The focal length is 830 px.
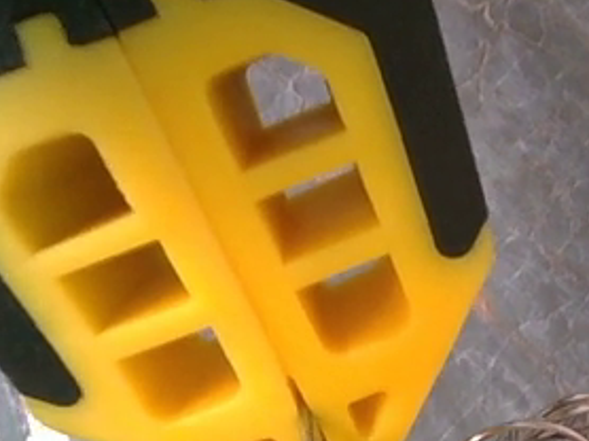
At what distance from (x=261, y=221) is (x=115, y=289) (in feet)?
0.062

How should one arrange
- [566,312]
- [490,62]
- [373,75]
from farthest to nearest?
[490,62], [566,312], [373,75]

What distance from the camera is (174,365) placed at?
0.323 feet

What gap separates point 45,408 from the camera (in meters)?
0.091

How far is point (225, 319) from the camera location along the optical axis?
8.7 centimetres

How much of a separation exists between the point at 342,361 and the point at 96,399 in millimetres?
27

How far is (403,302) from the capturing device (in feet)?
0.305

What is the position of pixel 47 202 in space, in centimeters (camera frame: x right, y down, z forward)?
(-2.4, -0.2, 8.4)

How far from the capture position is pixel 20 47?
0.073 meters

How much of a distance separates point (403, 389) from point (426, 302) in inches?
0.47

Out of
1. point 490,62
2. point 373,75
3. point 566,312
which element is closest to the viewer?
point 373,75

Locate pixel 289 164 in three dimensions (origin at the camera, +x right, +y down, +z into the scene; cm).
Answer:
(0.0, -0.6, 8.2)

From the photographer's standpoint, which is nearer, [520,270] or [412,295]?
[412,295]

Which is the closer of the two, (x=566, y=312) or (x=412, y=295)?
(x=412, y=295)

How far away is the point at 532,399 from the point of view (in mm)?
302

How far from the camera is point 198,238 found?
0.083 metres

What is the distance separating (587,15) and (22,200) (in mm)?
320

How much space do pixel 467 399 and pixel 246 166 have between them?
0.245 meters

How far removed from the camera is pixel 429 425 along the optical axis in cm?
30.3

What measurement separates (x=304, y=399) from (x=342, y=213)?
22mm

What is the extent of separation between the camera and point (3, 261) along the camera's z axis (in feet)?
0.268

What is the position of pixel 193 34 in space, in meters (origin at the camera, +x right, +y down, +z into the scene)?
(-0.009, -0.016, 0.074)
